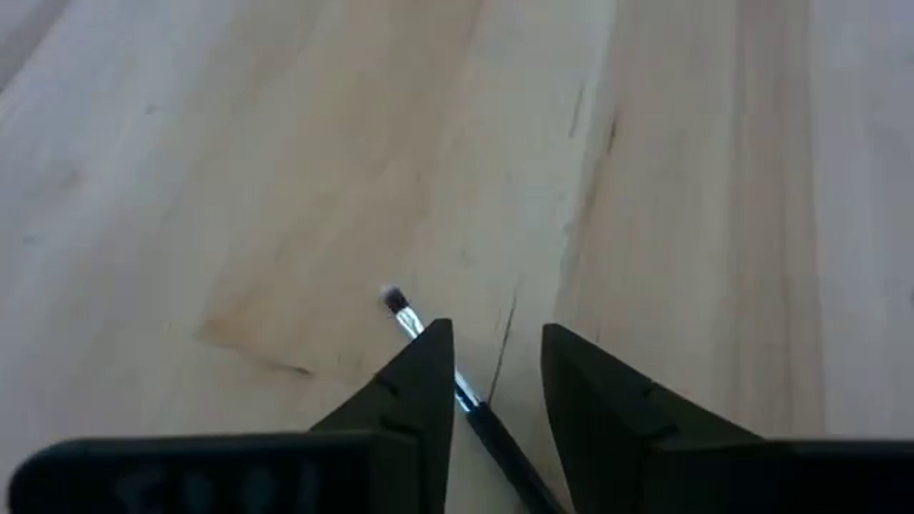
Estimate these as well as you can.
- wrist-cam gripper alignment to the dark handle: 0.1 centimeters to the right, then 2.5 centimeters down
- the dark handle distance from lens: 11.0 centimeters
